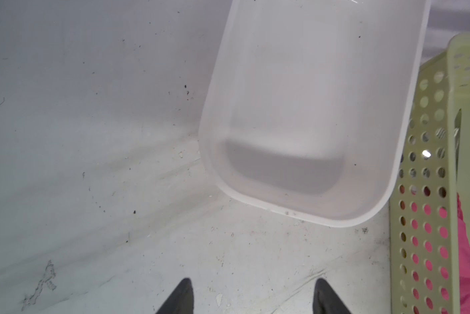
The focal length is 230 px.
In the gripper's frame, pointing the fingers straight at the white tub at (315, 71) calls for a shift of 7.0cm right and 6.2cm up.
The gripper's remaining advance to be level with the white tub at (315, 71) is 20.3cm.
